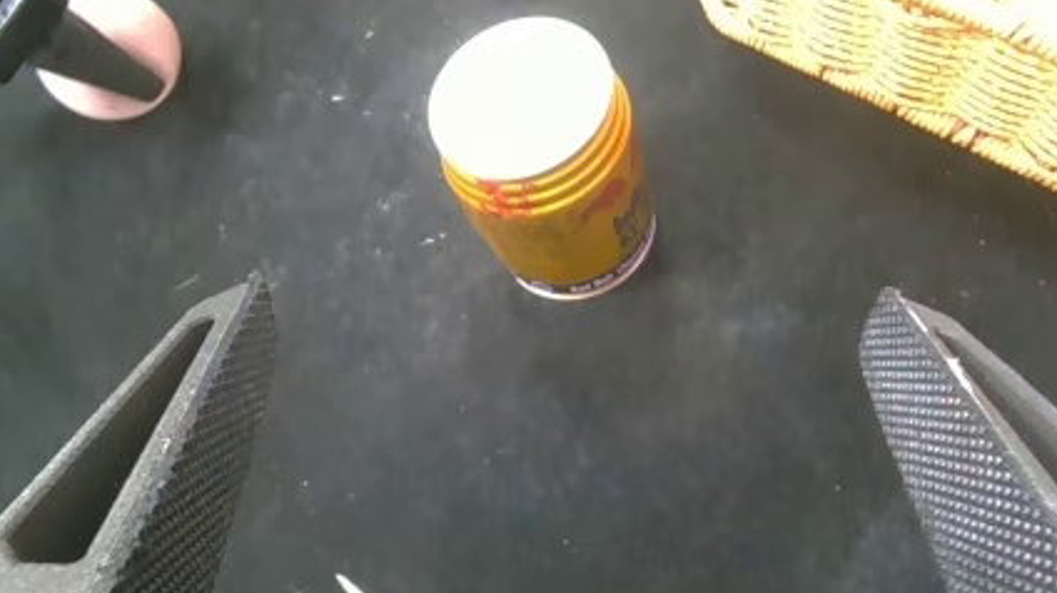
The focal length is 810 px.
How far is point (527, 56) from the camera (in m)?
0.258
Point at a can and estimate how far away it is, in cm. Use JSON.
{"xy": [532, 110], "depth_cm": 25.0}
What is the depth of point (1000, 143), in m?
0.285
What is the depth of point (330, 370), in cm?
34.6
